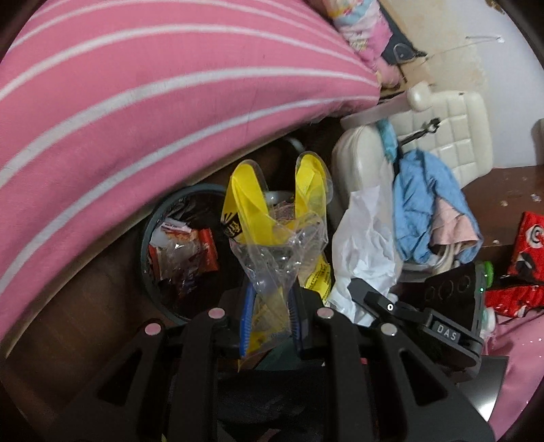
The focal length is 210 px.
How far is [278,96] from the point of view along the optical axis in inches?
10.42

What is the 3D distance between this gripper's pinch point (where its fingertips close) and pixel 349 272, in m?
0.058

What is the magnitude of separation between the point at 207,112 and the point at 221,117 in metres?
0.025

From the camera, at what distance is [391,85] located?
0.877m

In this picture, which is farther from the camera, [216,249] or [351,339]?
[216,249]

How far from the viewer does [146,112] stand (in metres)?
0.132

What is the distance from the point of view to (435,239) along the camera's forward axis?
1.995 feet

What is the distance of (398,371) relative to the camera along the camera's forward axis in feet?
0.139

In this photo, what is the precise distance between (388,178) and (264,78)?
0.567m

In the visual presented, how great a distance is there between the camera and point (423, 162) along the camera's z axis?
2.054 ft

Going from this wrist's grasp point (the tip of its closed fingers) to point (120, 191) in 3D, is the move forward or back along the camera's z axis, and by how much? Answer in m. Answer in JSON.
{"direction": "forward", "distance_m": 0.023}

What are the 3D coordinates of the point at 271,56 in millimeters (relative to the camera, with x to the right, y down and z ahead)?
(1, -218, 213)

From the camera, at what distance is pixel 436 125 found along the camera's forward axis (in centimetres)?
58.9

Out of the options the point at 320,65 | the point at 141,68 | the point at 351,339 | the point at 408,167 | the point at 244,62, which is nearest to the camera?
the point at 351,339

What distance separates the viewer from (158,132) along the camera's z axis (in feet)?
0.508

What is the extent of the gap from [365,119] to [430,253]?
1.799 feet

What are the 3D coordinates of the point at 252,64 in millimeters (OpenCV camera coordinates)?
(-22, -184, 194)

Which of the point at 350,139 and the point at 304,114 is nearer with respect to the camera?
the point at 304,114

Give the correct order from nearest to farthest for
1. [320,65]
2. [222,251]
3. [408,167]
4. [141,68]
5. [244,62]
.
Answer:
[141,68]
[244,62]
[320,65]
[222,251]
[408,167]

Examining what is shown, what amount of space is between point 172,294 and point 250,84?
1.661 ft

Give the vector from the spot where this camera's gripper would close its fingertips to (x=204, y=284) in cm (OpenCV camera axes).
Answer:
(-18.3, 14.1, 41.0)

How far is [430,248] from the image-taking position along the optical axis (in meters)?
0.635

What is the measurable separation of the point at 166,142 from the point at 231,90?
0.299 feet

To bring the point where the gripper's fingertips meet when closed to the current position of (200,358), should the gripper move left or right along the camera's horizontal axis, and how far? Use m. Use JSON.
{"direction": "left", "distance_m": 0.021}

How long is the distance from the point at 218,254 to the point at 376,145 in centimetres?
54.4

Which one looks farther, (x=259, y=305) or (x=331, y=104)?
(x=331, y=104)

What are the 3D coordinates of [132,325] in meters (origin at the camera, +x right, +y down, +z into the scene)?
(-0.414, 0.313, 0.467)
